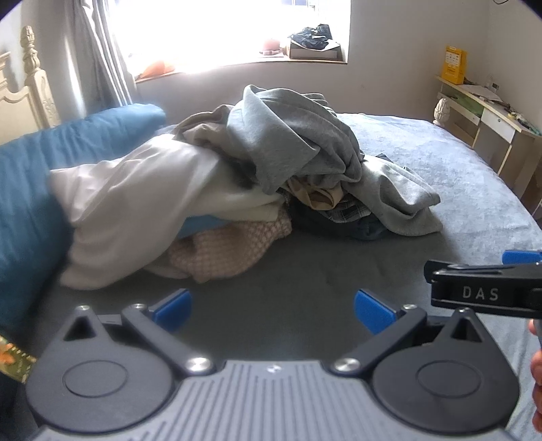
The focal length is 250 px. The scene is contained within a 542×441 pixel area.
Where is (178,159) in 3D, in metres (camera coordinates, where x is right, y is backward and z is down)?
(-0.160, -0.406, -0.130)

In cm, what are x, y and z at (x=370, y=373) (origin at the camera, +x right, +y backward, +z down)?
(2.8, -6.0, 3.9)

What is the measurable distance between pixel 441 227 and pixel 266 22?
79.22 inches

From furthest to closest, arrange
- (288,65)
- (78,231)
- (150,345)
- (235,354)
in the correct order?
(288,65), (78,231), (235,354), (150,345)

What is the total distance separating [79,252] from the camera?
419 mm

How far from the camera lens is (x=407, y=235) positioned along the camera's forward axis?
489mm

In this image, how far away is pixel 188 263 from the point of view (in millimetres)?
412

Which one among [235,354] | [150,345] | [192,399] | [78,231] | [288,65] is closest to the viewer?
[192,399]

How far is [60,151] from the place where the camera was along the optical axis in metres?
0.519

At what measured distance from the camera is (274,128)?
37.1cm

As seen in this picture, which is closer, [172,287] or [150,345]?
[150,345]

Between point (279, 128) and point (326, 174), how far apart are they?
0.123 m

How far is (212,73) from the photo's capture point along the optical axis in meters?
1.383

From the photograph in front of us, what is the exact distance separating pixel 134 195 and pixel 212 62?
1.554 m

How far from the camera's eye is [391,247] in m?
0.474

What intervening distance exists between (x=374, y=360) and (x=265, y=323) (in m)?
0.342

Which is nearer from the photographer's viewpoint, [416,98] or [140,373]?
[140,373]

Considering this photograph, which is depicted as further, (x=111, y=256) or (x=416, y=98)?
(x=416, y=98)

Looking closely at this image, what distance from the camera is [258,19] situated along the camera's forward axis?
4.879 ft

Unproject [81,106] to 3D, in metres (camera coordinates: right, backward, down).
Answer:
(-1.177, -1.094, -0.794)

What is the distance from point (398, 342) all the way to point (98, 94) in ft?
5.596

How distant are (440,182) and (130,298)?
0.837m

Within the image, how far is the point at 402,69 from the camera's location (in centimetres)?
138.1
